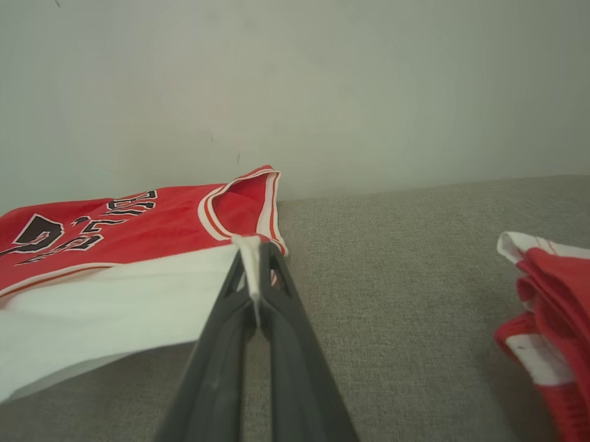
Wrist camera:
Taking depth into account, the spot at pixel [423, 226] and the spot at pixel [506, 381] are 0.139 m apart.
The range from the camera to the spot at pixel [319, 118] is 0.415 m.
Of the two, the spot at pixel [407, 302] and the spot at pixel [378, 234], the farther is the spot at pixel [378, 234].
In the comparison between the spot at pixel [423, 226] and the spot at pixel [493, 387], the closer to the camera is the spot at pixel [493, 387].
